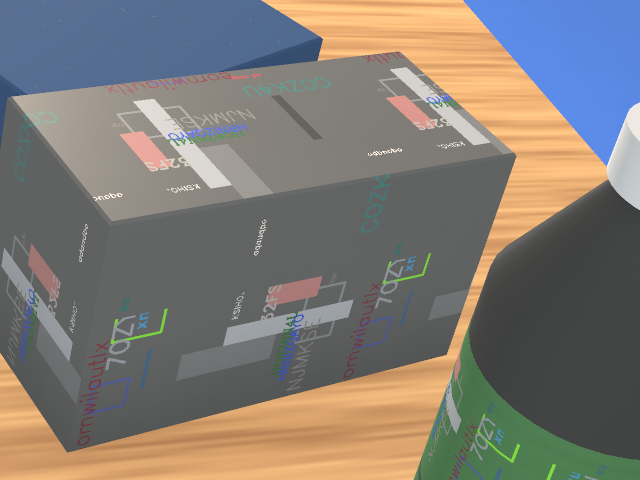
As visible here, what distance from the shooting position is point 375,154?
1.474 ft

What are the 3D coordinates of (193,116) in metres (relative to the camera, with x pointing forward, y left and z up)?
(0.444, 0.035, 0.034)

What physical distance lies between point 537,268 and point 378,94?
145 mm

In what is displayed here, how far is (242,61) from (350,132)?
3.61 inches

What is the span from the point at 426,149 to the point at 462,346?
101 millimetres

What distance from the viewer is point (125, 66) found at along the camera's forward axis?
0.515m

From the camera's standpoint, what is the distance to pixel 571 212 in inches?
13.70

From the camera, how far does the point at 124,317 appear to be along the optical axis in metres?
0.416

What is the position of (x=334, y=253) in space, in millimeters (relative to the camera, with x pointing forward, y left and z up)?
(449, -4, -4)

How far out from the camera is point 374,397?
0.486m

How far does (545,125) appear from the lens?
2.148 ft

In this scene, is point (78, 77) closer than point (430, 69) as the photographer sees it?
Yes

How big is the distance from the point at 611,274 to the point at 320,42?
0.821ft

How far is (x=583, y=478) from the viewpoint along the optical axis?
346mm

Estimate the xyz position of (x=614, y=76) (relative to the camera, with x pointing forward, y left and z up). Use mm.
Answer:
(2409, -442, 246)

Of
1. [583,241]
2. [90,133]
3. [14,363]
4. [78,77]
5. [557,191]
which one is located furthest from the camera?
[557,191]

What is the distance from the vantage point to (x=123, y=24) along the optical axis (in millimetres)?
538

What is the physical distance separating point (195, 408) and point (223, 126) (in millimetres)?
81

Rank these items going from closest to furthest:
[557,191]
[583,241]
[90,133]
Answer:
[583,241], [90,133], [557,191]

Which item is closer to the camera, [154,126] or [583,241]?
[583,241]

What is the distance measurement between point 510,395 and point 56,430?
147 millimetres

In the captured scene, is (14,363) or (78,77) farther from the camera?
(78,77)

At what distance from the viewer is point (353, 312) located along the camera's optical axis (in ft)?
1.542
